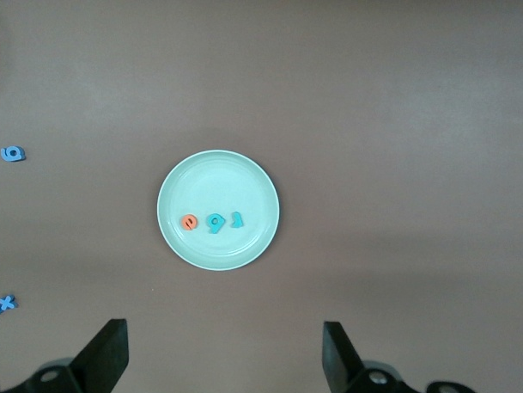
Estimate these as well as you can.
Hey, is the green plate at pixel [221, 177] within 90 centimeters of your fingertips right now? Answer: yes
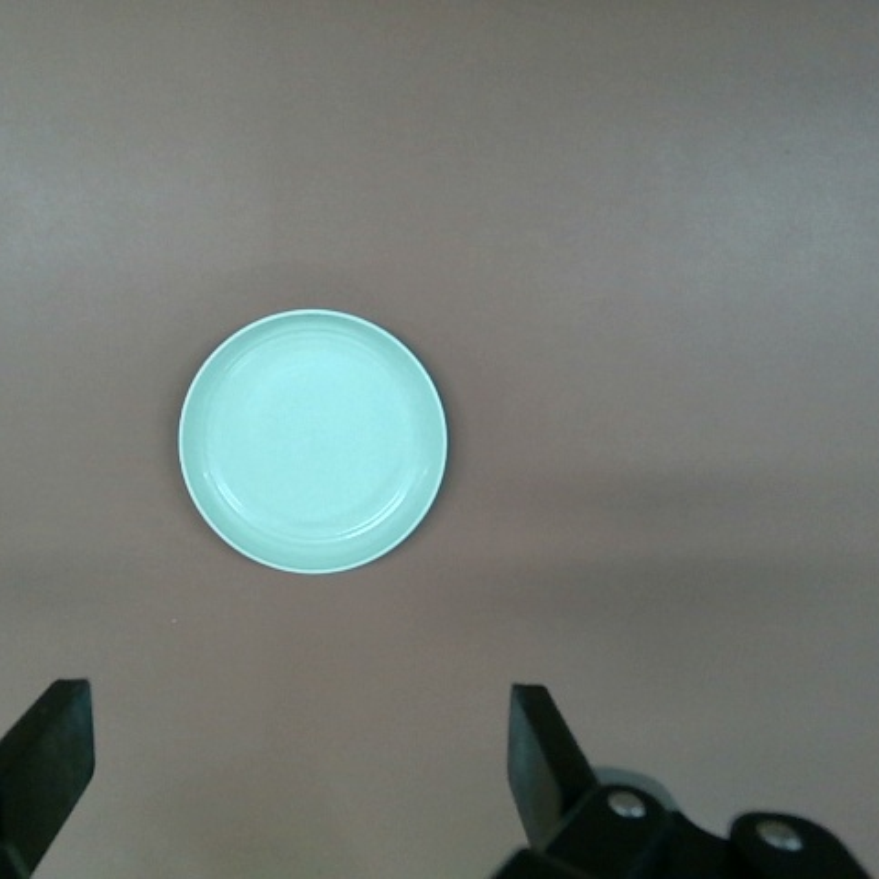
Hey, is the green plate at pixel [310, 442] within 73 centimeters of your fingertips right now? Answer: yes
